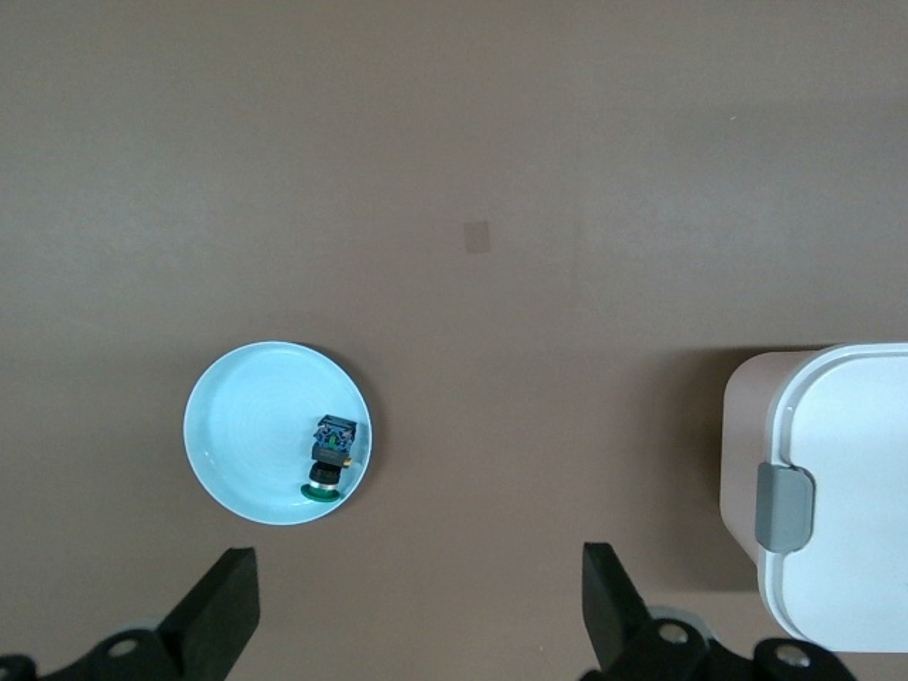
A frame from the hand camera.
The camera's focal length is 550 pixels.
<question>Which direction, right or left, would the grey latch travel in this view if relocated to the gripper's other side?
[1] left [2] right</question>
<answer>1</answer>
<question>If each half of the frame held a separate inventory, which half's inventory, left or right, would contain the grey latch?
[1] left [2] right</question>
<answer>2</answer>
